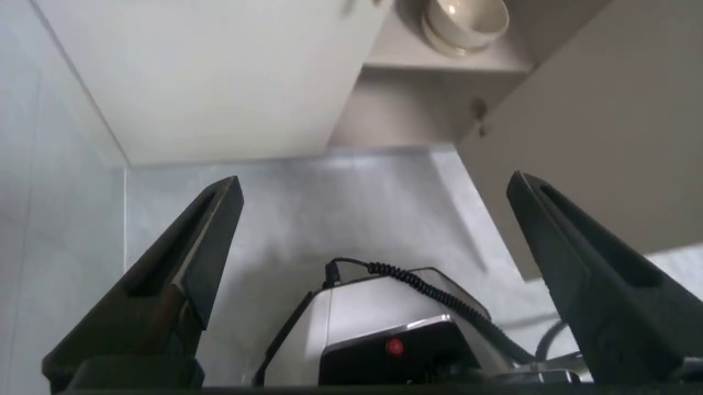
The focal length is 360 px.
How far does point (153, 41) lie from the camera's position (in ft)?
1.16

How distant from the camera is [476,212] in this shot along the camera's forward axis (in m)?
1.06

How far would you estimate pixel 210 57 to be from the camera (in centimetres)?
39.5

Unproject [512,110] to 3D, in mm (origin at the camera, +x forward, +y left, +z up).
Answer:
(787, -356, 205)

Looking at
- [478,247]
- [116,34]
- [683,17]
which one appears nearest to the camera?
[116,34]

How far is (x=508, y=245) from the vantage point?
88.8 centimetres

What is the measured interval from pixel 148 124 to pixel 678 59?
742mm

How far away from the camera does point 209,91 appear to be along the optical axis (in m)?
0.45

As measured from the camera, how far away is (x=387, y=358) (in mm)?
592

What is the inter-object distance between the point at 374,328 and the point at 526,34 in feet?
2.09

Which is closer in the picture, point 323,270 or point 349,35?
point 349,35

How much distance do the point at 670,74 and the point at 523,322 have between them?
684 millimetres

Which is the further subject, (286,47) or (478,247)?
(478,247)

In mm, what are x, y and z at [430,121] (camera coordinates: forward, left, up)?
(933, -205, 213)

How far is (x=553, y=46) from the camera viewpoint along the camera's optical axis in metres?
0.67

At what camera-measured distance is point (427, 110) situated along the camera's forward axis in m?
0.94

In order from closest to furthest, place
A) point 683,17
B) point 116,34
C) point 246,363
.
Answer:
point 116,34, point 683,17, point 246,363

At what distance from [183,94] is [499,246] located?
35.57 inches

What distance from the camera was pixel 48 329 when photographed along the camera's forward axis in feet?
1.35

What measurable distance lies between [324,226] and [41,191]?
22.32 inches

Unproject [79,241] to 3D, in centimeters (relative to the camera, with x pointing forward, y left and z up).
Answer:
(50.9, 38.9, -5.6)

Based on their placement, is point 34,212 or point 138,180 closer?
point 34,212

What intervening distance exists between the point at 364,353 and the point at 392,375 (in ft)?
0.20
